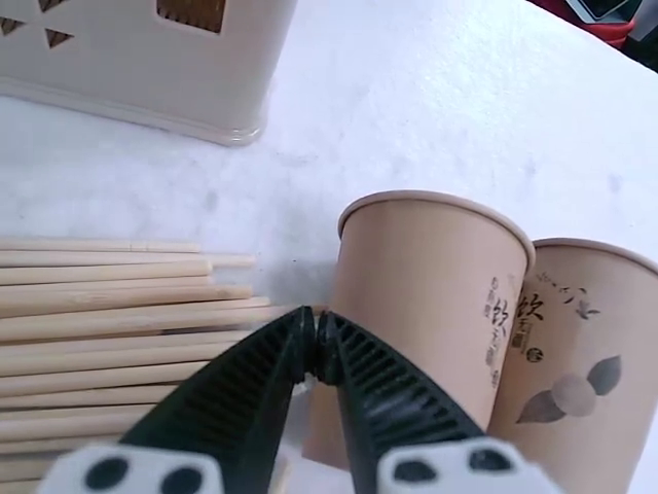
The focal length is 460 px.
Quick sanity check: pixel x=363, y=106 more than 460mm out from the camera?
nope
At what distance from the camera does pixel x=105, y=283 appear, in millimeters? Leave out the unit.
166
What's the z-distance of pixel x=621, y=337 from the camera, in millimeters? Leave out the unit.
159
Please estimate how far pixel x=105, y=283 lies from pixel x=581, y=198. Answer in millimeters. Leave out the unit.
267
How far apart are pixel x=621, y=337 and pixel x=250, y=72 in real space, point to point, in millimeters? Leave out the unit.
166
